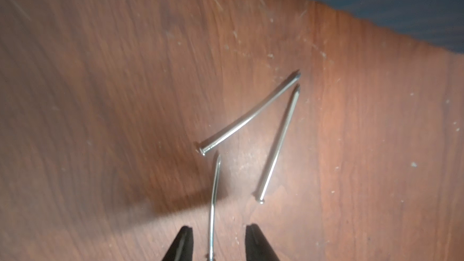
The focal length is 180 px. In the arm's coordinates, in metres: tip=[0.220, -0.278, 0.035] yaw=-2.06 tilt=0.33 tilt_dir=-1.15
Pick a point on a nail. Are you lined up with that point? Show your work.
Nail: pixel (220, 136)
Where the gripper would land: (215, 202)
Error right in the picture ≈ 0.003 m
Error up in the picture ≈ 0.041 m
Picture right, in the arm's axes = (cos(yaw), sin(yaw)) = (cos(-2.06), sin(-2.06)) = (-0.470, -0.883)
Picture up, in the arm's axes = (-sin(yaw), cos(yaw)) = (0.883, -0.470)
Move = error right × picture right + error up × picture up = 0.003 × (-0.470, -0.883) + 0.041 × (0.883, -0.470) = (0.035, -0.022) m
Goal = tip + move = (0.220, -0.278) + (0.035, -0.022) = (0.255, -0.300) m
Length of the move = √(0.035² + (-0.022)²) = 0.041 m
Lined up (within 0.02 m)? 0.041 ≥ 0.02, so no
